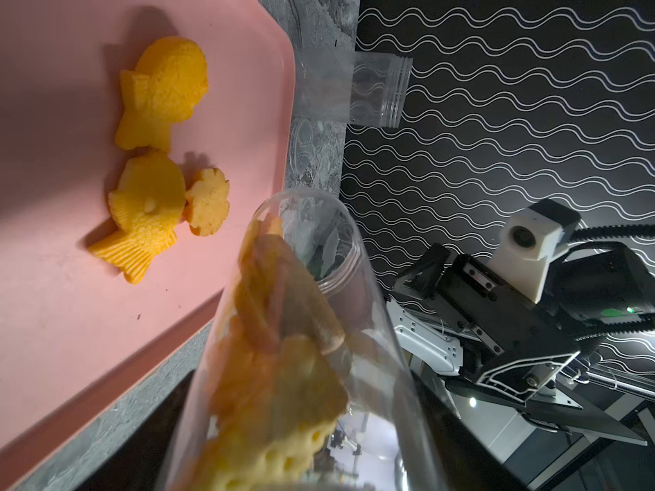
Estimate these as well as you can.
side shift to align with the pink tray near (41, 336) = 0.108 m to the left
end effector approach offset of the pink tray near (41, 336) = 0.020 m
